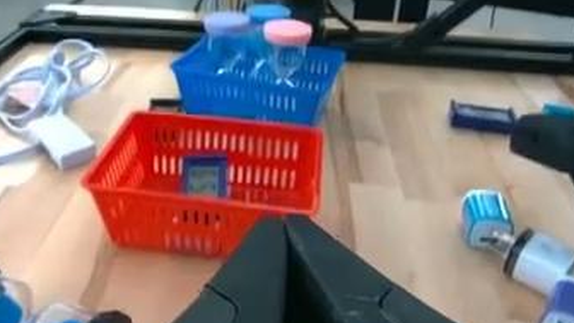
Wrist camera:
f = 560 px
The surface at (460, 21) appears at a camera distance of 0.71 meters.
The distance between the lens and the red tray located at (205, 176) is 0.41 meters.
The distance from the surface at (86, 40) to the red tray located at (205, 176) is 0.40 meters.
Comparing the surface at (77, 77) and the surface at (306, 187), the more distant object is the surface at (77, 77).
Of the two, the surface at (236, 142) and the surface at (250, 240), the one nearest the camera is the surface at (250, 240).
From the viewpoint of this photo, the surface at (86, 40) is 0.71 meters away.
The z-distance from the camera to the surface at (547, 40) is 0.77 meters.
